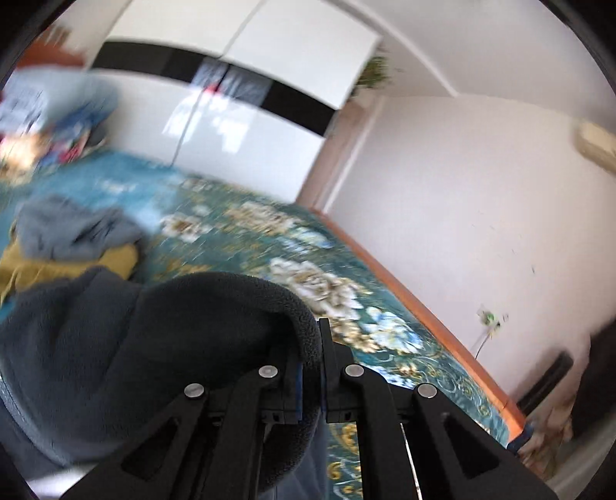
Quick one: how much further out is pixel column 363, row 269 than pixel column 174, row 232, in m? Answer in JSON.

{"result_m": 0.42}

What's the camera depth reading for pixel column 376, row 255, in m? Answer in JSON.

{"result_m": 2.50}

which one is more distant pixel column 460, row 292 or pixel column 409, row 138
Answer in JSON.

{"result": "pixel column 409, row 138"}

